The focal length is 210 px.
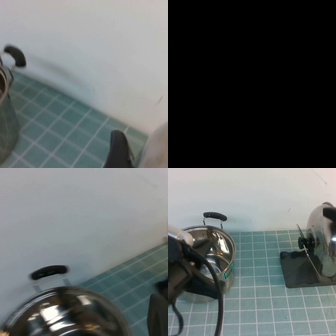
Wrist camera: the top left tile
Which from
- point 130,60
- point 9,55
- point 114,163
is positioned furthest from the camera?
point 9,55

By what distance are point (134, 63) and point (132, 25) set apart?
7.0 centimetres

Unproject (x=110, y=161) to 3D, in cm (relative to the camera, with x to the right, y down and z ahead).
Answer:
(1.1, 3.1, 8.4)

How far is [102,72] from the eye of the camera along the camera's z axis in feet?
1.42

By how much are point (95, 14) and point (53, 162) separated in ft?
0.93

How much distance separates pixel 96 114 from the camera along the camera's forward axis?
49.7 cm

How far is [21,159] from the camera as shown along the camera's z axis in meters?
0.41

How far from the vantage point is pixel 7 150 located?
402mm

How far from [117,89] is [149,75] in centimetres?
8.6

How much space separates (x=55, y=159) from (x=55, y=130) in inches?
2.77

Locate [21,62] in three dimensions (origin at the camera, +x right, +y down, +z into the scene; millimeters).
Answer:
(-119, -41, 406)

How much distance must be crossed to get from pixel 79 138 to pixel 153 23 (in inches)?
10.47

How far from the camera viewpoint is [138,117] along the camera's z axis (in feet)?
1.49

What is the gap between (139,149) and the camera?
421mm

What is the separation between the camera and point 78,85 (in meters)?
0.50

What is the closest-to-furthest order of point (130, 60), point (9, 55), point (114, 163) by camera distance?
1. point (114, 163)
2. point (130, 60)
3. point (9, 55)

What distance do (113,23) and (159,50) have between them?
0.283ft

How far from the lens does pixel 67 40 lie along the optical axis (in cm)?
43.5

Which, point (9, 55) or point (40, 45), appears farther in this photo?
point (9, 55)

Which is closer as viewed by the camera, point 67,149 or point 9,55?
point 67,149

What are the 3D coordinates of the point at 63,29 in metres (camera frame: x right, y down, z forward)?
(-0.040, -0.107, 0.423)

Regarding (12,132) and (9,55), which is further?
(9,55)

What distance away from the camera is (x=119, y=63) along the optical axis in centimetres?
39.5
